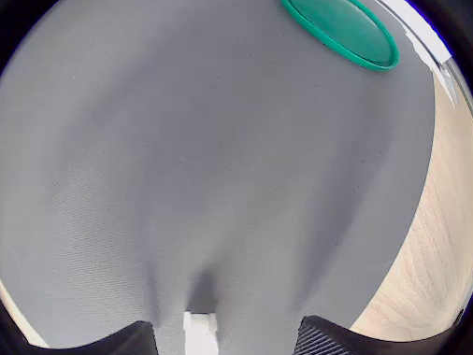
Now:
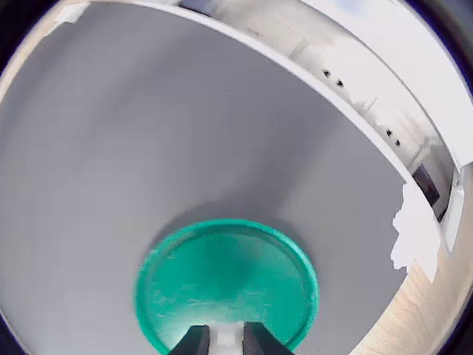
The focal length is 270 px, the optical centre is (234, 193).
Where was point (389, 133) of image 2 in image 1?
hidden
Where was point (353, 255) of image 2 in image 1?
[395, 32]
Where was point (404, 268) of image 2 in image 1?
[429, 67]
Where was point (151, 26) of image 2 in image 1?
out of view
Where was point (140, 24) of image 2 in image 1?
out of view
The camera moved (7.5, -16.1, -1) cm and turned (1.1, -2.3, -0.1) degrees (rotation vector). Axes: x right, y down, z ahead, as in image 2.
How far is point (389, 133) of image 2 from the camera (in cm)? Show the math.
In image 1: hidden, so can't triangulate
Depth: about 20.4 cm
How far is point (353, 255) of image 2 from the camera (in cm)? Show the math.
In image 1: (395, 32)
Lens distortion: too large to triangulate
Depth: about 11.8 cm
